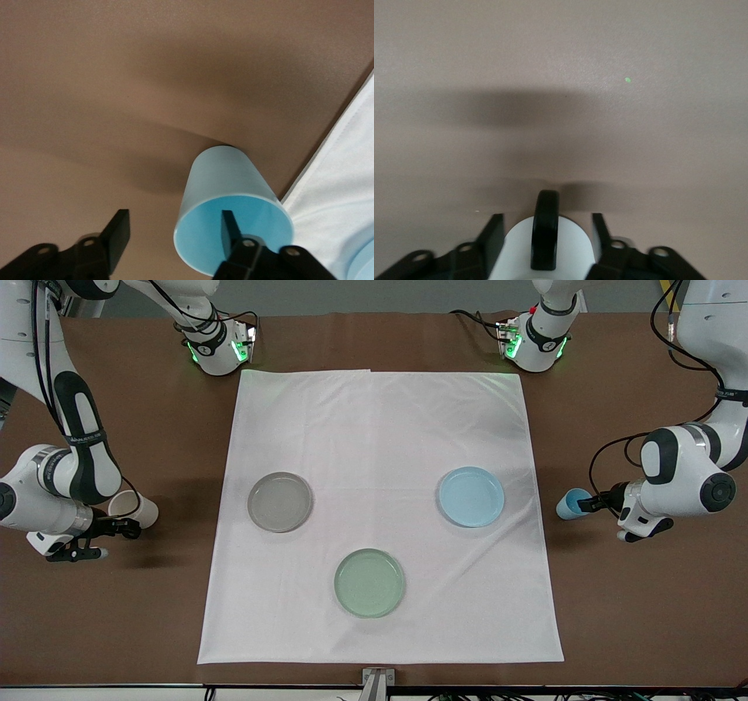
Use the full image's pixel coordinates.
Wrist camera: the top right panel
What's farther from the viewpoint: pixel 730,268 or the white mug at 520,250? pixel 730,268
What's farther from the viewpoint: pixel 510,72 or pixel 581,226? pixel 581,226
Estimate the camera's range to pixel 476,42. about 7 inches
